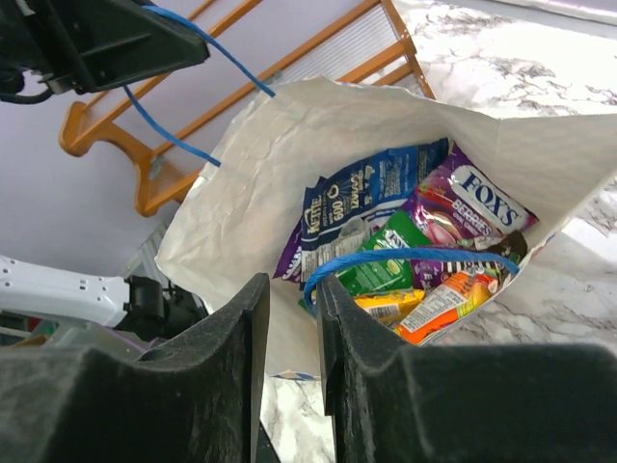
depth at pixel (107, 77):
261 millimeters
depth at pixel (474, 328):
439 millimeters
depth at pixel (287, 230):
391 millimeters
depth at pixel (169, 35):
242 millimeters
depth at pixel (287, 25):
579 millimeters
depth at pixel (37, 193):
715 millimeters
